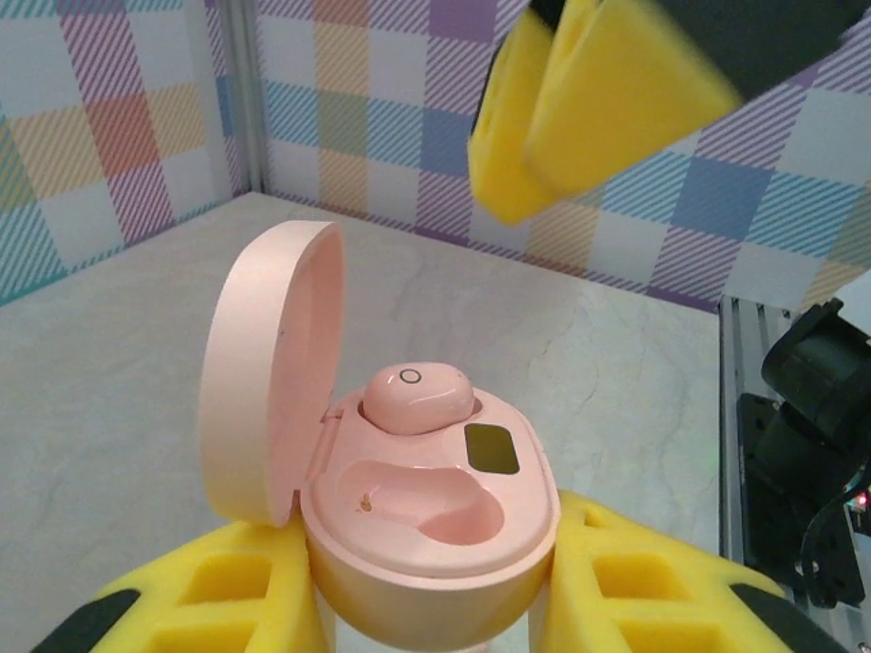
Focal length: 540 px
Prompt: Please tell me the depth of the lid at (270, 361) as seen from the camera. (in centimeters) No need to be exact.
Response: 6 centimeters from the camera.

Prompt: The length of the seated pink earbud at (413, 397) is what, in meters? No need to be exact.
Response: around 0.02 meters

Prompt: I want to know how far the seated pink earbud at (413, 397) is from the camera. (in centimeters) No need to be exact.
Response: Roughly 9 centimeters.

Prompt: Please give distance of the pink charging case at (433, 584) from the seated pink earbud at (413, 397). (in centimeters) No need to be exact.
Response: 4 centimeters or so.

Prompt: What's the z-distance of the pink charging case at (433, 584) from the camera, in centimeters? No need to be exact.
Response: Approximately 6 centimeters.

